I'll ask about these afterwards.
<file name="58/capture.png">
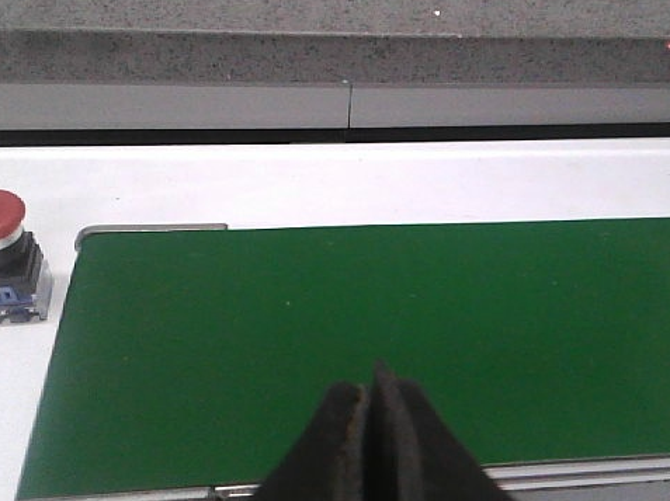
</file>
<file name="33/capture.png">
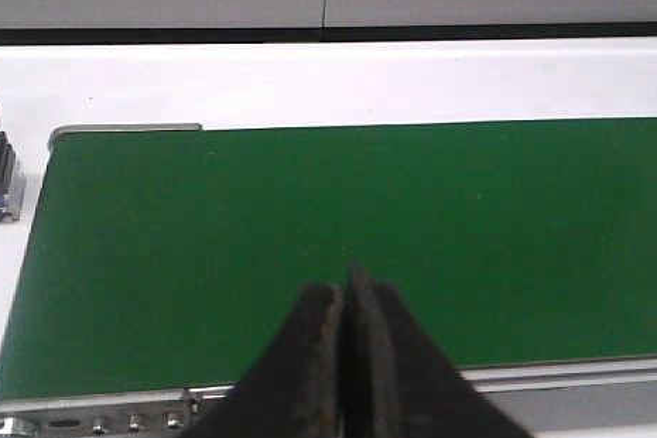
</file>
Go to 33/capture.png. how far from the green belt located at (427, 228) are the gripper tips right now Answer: 235 millimetres
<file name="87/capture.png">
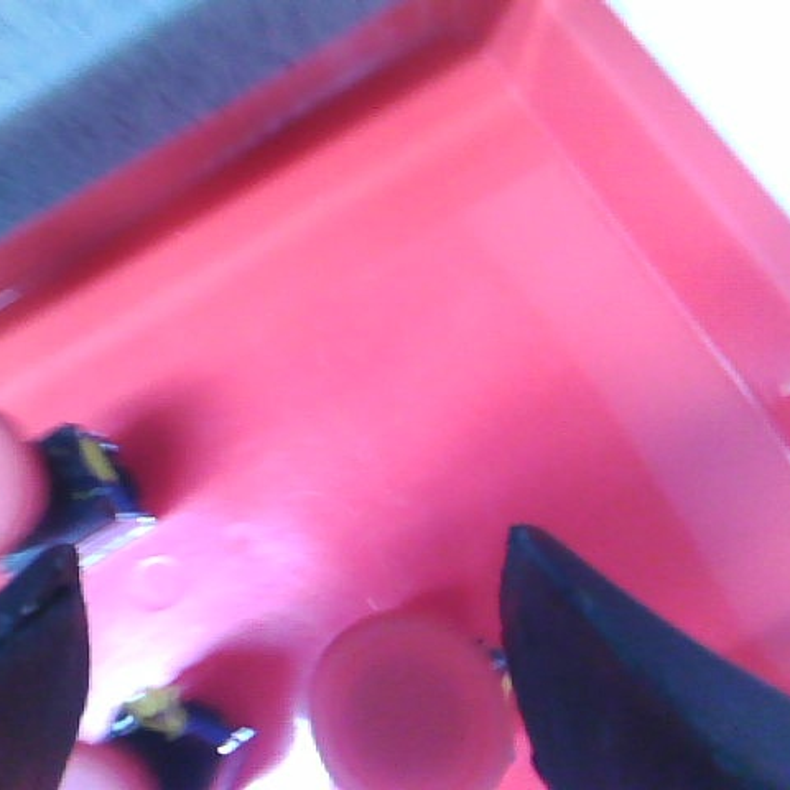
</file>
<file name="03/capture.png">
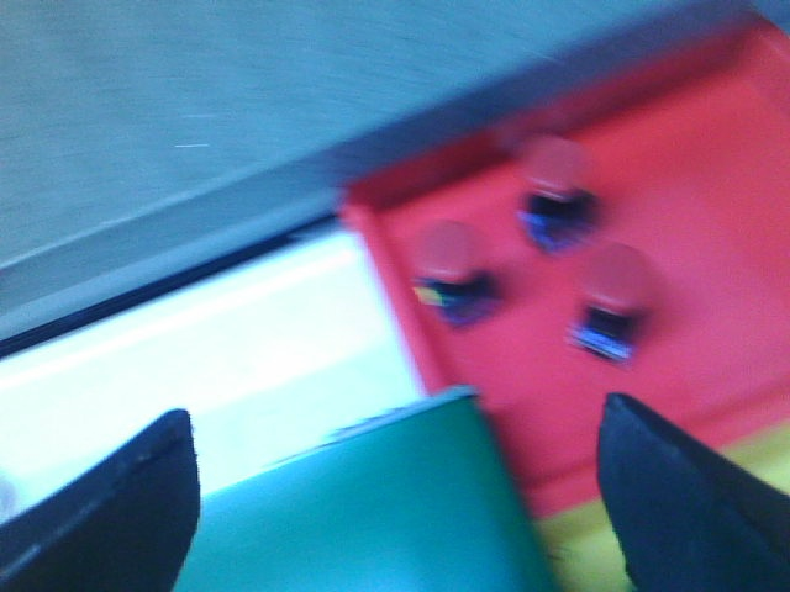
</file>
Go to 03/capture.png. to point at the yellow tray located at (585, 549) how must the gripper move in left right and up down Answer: right: 95 millimetres; down: 163 millimetres
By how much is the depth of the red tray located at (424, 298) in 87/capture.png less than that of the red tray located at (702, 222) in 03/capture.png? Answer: 144 millimetres
